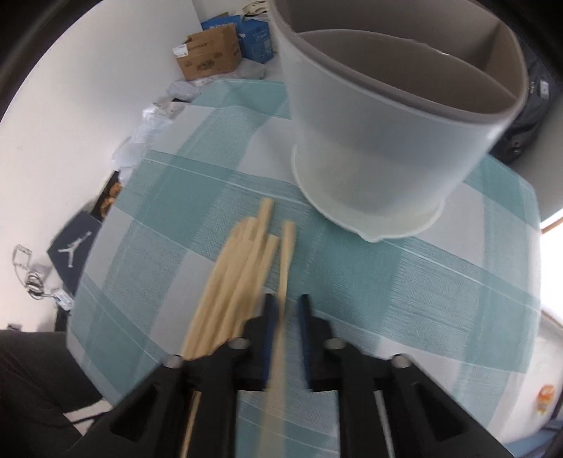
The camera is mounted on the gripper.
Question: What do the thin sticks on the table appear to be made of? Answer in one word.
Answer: Wood

Question: The divided holder at pixel (387, 116) or the single chopstick at pixel (287, 254): which one is farther away from the camera?
Answer: The single chopstick.

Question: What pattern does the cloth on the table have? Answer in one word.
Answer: Checkered

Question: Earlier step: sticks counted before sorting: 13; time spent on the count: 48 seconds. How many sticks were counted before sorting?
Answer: 13 sticks were counted before sorting.

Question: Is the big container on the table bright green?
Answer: No, it's greyish white.

